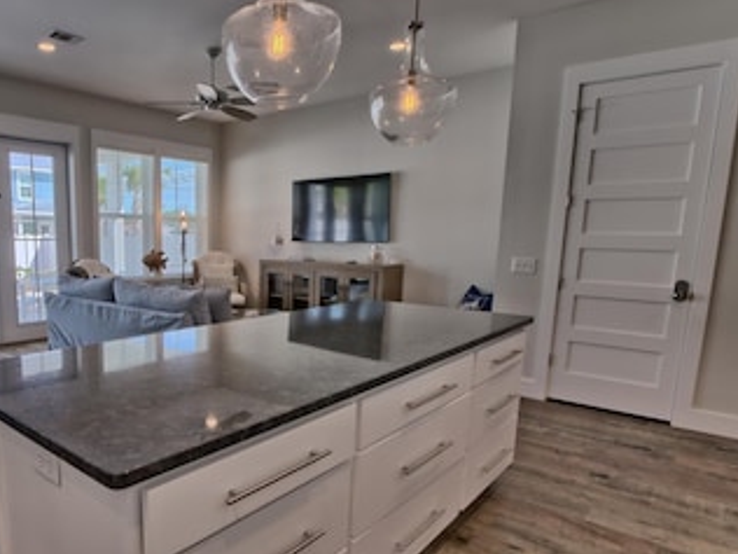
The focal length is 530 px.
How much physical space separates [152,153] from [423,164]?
3244 millimetres

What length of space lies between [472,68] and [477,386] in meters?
4.29

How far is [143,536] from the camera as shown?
85 centimetres

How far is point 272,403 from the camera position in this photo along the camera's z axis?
122 centimetres

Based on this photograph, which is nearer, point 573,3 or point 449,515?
point 449,515

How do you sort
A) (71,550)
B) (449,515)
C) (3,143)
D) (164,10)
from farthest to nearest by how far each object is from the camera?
(3,143) → (164,10) → (449,515) → (71,550)

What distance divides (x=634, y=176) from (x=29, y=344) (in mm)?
5525

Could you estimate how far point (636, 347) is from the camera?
165 inches

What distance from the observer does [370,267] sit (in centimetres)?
619

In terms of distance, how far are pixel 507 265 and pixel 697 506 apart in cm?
206

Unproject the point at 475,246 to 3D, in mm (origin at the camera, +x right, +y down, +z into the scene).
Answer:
(953, -270, 6034)

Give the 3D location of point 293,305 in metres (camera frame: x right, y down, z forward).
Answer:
(-1.04, 0.37, 6.83)

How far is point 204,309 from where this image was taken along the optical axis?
3171 mm

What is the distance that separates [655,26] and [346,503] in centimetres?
382

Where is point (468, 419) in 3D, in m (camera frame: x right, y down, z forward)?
(0.35, 0.58, 2.28)

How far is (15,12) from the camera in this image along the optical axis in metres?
3.40

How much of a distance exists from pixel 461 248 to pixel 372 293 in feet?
3.29

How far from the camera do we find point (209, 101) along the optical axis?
4271 millimetres

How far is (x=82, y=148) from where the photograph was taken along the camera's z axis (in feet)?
18.2

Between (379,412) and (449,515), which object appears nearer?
(379,412)

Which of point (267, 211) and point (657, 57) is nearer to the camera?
point (657, 57)

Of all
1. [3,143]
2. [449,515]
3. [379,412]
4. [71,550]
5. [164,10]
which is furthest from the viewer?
[3,143]

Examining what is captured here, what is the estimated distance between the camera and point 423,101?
8.91ft
